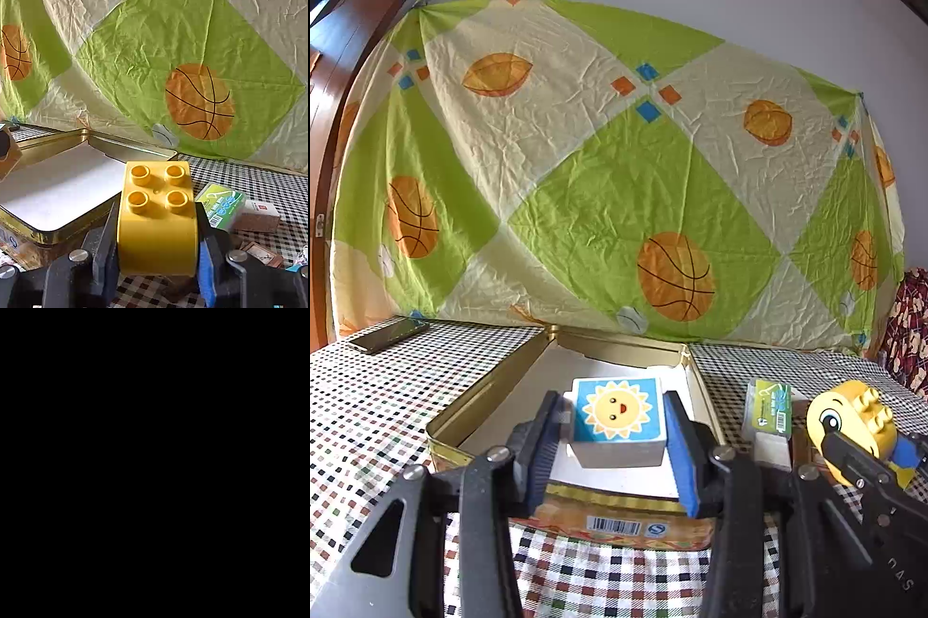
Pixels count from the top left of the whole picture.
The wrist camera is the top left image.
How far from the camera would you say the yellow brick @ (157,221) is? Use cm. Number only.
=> 9.1
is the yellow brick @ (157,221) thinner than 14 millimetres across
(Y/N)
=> N
